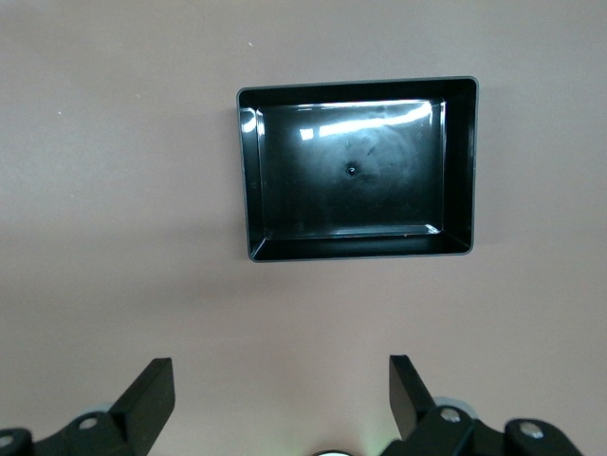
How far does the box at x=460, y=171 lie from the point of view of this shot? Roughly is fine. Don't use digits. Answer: fifty-five centimetres
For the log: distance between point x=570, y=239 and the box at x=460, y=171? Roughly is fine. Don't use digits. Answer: twenty-four centimetres
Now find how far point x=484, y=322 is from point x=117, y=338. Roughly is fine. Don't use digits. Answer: sixty-six centimetres
